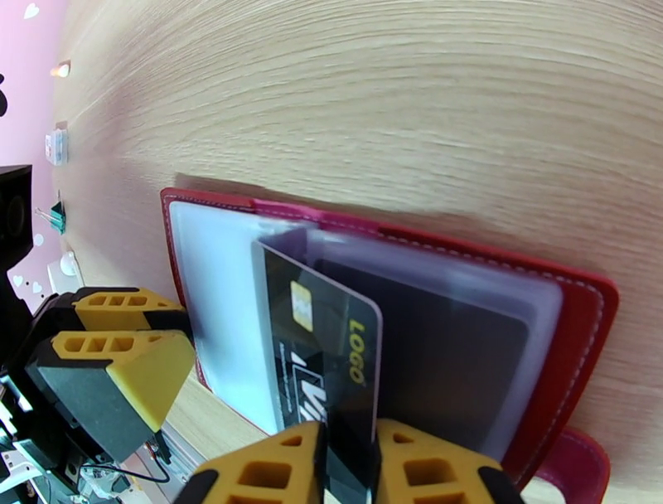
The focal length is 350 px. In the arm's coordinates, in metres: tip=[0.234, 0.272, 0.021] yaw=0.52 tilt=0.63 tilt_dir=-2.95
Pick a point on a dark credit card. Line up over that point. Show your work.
Dark credit card: pixel (326, 326)
Spot straight below the gripper: (351, 433)
Error right in the picture ~ -0.005 m
Error up in the picture ~ 0.035 m
Picture right, in the arm's axes = (cos(yaw), sin(yaw)) = (cos(0.52), sin(0.52)) = (0.868, 0.497)
Picture up, in the arm's axes = (-sin(yaw), cos(yaw)) = (-0.497, 0.868)
Move = error right * picture right + error up * picture up = -0.005 * (0.868, 0.497) + 0.035 * (-0.497, 0.868) = (-0.022, 0.028) m
Goal = tip + move = (0.234, 0.272) + (-0.022, 0.028) = (0.212, 0.300) m
Length of the move = sqrt((-0.022)**2 + 0.028**2) = 0.036 m
Lined up before moving (within 0.02 m)? 0.036 >= 0.02, so no
